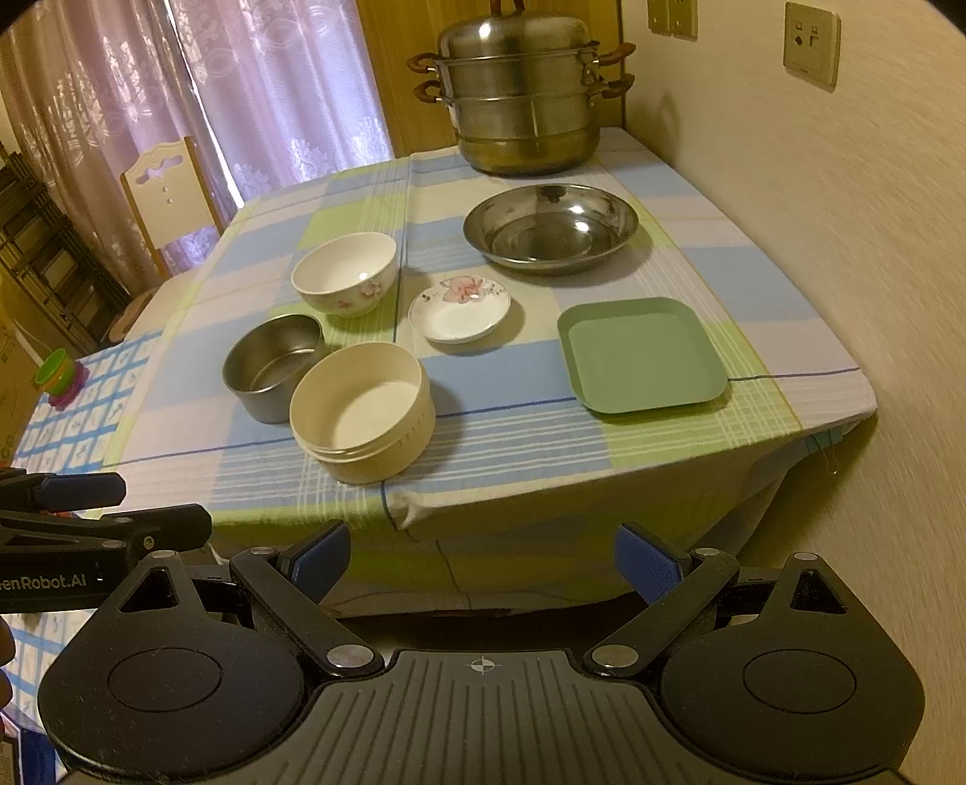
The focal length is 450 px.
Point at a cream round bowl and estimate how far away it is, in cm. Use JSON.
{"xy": [363, 410], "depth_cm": 40.2}
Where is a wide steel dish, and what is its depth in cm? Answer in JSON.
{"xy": [550, 227], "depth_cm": 55.2}
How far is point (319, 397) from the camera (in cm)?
38.7
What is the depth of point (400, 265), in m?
0.564
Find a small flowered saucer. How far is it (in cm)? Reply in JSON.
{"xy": [459, 308], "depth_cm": 47.8}
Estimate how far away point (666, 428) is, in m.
0.344
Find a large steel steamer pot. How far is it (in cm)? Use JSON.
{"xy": [518, 97], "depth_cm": 56.0}
